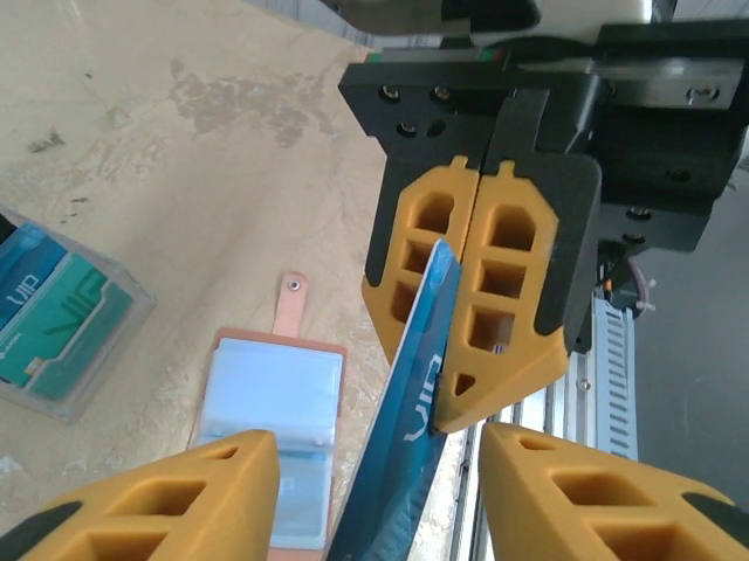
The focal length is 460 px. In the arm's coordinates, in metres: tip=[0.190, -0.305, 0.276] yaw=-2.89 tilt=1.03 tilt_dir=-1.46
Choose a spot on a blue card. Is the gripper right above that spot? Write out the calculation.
Blue card: at (410, 409)
Where the gripper would land: (373, 443)
Offset right in the image: about 0.008 m
Offset up in the image: about 0.007 m
Image right, in the arm's axes = (cos(yaw), sin(yaw)) = (cos(-2.89), sin(-2.89)) = (-0.969, -0.249)
Image up, in the arm's axes = (-sin(yaw), cos(yaw)) = (0.249, -0.969)
Move = offset right * image right + offset up * image up = 0.008 * (-0.969, -0.249) + 0.007 * (0.249, -0.969) = (-0.006, -0.009) m
Goal = tip + move = (0.190, -0.305) + (-0.006, -0.009) = (0.184, -0.314) m
Distance to move = sqrt((-0.006)^2 + (-0.009)^2) = 0.011 m
Lined up (within 0.02 m)? 0.011 < 0.02, so yes
